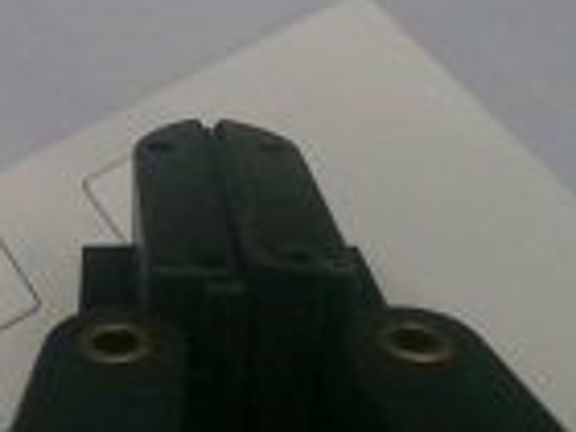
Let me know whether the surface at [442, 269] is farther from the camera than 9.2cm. Yep.
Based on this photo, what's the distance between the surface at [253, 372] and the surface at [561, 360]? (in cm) 6.7cm.
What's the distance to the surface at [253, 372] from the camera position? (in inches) 3.1in.
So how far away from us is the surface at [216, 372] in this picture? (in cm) 7.8cm.
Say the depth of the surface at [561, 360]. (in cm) 13.3cm.
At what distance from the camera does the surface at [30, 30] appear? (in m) 0.173m.
